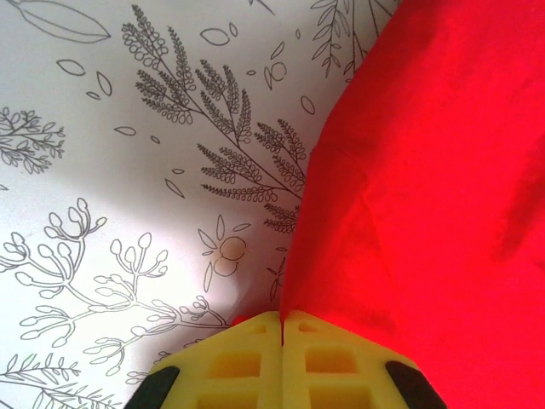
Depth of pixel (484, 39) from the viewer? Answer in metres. Around 0.13 m
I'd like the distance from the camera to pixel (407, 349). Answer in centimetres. Around 17 cm
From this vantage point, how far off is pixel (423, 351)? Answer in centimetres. Around 17 cm
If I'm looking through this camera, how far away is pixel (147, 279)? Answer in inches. Around 5 in
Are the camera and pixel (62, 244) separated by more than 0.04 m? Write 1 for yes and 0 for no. 1
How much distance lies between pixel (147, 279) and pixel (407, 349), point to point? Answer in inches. Around 5 in
